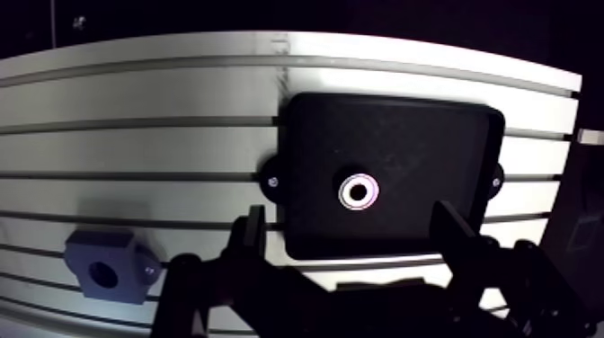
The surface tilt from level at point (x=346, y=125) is 1°.
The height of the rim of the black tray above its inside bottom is 1.3 cm.
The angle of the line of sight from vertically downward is 22°.
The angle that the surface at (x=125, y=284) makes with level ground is 1°.
